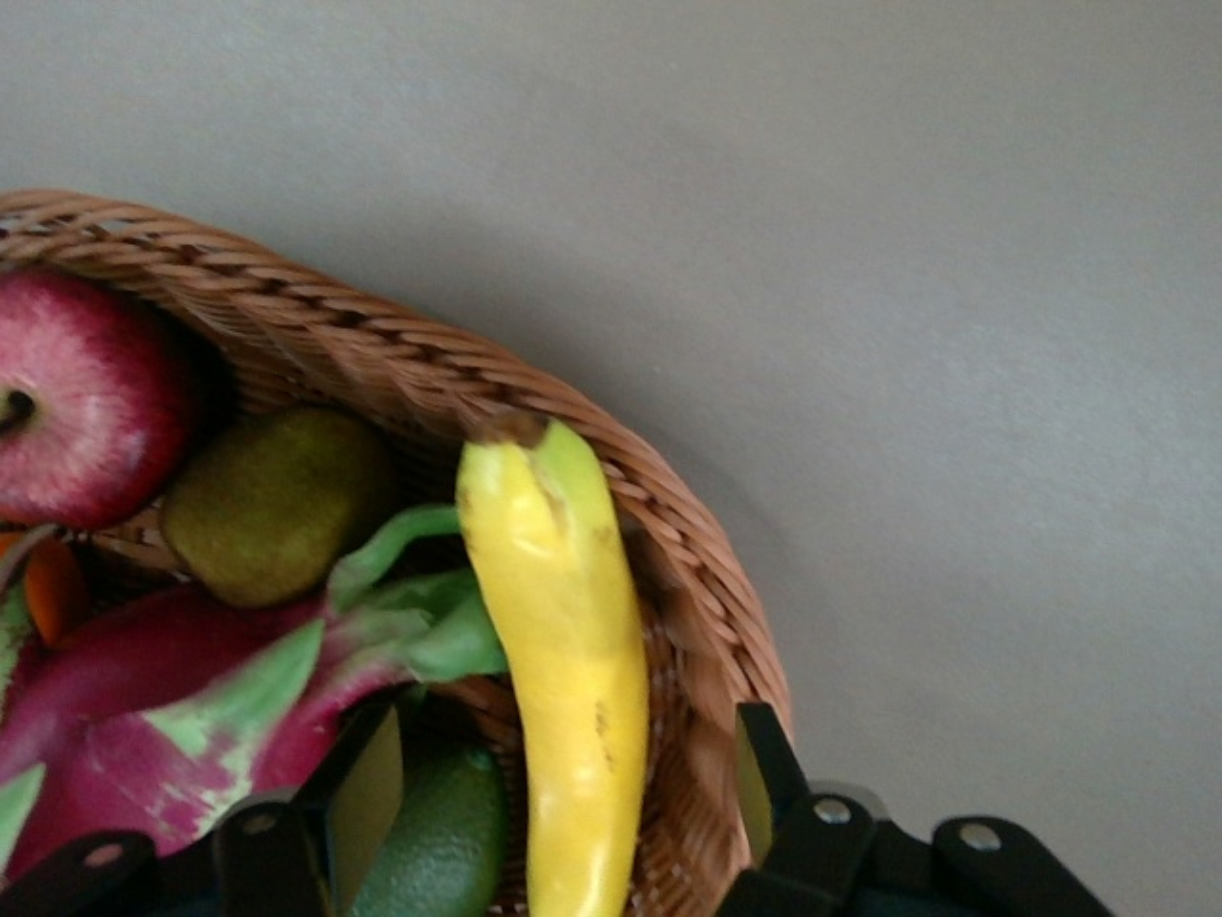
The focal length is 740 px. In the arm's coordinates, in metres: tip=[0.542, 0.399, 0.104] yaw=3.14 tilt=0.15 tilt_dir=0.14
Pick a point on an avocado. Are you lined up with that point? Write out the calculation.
Avocado: at (430, 841)
Where the gripper would land: (588, 679)
Gap right in the picture ≈ -0.052 m
Gap up in the picture ≈ -0.061 m
Picture right, in the arm's axes = (cos(yaw), sin(yaw)) = (cos(3.14), sin(3.14)) = (-1.000, 0.002)
Picture up, in the arm's axes = (-sin(yaw), cos(yaw)) = (-0.002, -1.000)
Move = gap right × picture right + gap up × picture up = -0.052 × (-1.000, 0.002) + (-0.061) × (-0.002, -1.000) = (0.052, 0.061) m
New position = tip + move = (0.542, 0.399) + (0.052, 0.061) = (0.594, 0.460) m
Length of the move = √(0.052² + 0.061²) = 0.080 m
Lined up (within 0.02 m)? 0.080 ≥ 0.02, so no
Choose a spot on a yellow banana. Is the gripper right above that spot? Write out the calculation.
Yellow banana: at (564, 652)
Where the gripper would land: (588, 679)
Gap right in the picture ≈ -0.006 m
Gap up in the picture ≈ 0.008 m
Picture right, in the arm's axes = (cos(yaw), sin(yaw)) = (cos(3.14), sin(3.14)) = (-1.000, 0.002)
Picture up, in the arm's axes = (-sin(yaw), cos(yaw)) = (-0.002, -1.000)
Move = gap right × picture right + gap up × picture up = -0.006 × (-1.000, 0.002) + 0.008 × (-0.002, -1.000) = (0.006, -0.008) m
New position = tip + move = (0.542, 0.399) + (0.006, -0.008) = (0.548, 0.391) m
Length of the move = √(0.006² + (-0.008)²) = 0.010 m
Lined up (within 0.02 m)? 0.010 < 0.02, so yes
